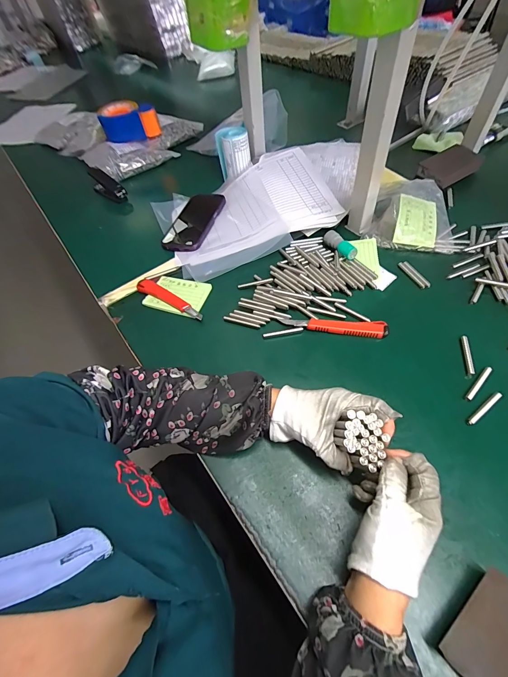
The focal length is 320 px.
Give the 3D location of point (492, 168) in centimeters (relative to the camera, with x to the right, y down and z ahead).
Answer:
(51.2, -36.4, 67.8)

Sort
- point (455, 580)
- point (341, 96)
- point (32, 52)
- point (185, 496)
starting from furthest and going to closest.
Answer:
point (32, 52), point (341, 96), point (185, 496), point (455, 580)

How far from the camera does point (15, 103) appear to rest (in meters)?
1.309

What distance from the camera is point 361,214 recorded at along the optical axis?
0.550 meters

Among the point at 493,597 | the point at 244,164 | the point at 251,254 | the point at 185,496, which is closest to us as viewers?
the point at 493,597

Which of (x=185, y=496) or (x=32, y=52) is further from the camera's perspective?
(x=32, y=52)

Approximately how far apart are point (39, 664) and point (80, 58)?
230.8 centimetres

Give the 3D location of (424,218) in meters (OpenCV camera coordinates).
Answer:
(0.290, -0.203, 0.537)

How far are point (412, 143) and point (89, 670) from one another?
960 millimetres

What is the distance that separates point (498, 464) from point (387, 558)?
193 mm

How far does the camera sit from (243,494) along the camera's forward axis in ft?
1.131

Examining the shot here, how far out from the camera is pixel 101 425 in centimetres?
28.8

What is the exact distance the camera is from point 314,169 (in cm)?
65.2

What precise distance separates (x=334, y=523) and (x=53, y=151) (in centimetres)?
117.2

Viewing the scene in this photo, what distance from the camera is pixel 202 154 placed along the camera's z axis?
81.8 centimetres

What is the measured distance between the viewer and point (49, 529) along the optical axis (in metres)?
0.170

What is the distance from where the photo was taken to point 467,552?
30.0cm

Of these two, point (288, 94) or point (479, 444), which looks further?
point (288, 94)

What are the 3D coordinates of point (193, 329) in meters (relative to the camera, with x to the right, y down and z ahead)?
(-0.094, -0.014, 0.486)

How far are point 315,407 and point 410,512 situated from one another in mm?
119

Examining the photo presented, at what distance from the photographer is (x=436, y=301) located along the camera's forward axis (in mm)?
473

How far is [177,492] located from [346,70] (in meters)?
1.270

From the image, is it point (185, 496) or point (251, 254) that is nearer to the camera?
point (185, 496)
